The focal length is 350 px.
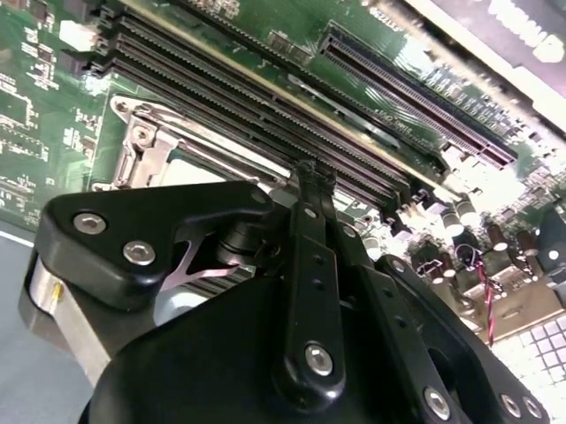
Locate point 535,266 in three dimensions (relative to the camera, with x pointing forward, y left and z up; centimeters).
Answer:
(17.2, -12.6, -2.8)

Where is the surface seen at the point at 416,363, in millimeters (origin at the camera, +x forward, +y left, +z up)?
(71, -28, -31)

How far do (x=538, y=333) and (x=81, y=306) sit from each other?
0.19 meters

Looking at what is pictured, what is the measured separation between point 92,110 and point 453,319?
6.31 inches

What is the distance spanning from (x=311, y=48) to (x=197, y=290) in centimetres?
16.8

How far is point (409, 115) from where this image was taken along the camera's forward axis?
0.456 feet

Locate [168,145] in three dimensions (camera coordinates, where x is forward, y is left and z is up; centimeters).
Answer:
(15.2, 4.9, 2.8)

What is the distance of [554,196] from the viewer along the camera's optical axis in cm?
15.9

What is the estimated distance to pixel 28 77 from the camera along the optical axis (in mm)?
144

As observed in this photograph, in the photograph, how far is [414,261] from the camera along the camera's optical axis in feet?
0.62

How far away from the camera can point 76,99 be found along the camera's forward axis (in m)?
0.15

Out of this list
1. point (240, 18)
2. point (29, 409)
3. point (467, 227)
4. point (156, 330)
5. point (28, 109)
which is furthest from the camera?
point (29, 409)

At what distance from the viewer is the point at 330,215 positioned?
126 millimetres

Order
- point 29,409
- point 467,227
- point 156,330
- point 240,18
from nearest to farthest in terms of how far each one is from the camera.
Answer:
point 156,330, point 240,18, point 467,227, point 29,409

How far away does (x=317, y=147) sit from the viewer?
0.491 ft

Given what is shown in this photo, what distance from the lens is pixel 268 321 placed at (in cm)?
7.5

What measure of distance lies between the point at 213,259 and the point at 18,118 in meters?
0.12

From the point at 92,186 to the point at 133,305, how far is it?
0.13 metres

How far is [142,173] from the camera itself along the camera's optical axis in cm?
16.4

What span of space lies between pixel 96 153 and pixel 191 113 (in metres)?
0.06

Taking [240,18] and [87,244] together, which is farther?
[240,18]

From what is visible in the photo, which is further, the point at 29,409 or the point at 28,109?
the point at 29,409

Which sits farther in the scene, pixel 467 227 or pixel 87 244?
pixel 467 227
